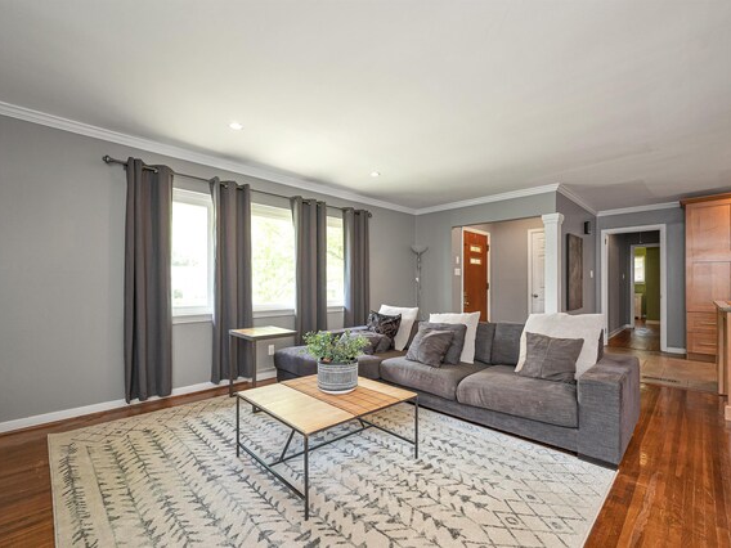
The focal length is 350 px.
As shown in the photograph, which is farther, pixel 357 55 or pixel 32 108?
pixel 32 108

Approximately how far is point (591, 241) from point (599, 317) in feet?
14.3

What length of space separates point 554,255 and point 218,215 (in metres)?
4.28

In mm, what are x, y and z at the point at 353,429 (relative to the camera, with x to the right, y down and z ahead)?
(-92, 1241, 2821)

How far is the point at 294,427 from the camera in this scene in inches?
74.5

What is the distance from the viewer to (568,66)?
7.01 feet

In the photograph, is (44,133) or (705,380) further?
(705,380)

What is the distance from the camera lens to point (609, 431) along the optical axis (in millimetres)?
2163

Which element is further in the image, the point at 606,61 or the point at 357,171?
the point at 357,171

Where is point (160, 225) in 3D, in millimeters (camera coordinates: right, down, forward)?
(-1987, -471, 3491)

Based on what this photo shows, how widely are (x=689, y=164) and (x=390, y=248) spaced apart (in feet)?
13.0

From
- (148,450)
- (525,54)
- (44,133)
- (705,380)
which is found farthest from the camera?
(705,380)

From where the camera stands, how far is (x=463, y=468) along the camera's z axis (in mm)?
2180

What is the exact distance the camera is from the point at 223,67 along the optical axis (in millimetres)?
2270

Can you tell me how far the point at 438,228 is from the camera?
620 centimetres

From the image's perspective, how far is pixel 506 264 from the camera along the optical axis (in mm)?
6800

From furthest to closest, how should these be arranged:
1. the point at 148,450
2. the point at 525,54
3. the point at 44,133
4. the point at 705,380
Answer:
the point at 705,380 → the point at 44,133 → the point at 148,450 → the point at 525,54

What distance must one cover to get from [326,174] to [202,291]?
79.4 inches

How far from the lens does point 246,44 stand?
6.69 ft

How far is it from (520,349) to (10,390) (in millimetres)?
4168

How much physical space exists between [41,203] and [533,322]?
14.0 feet

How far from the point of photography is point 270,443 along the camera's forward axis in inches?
102

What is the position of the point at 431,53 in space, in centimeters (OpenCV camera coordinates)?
(40, -130, 206)
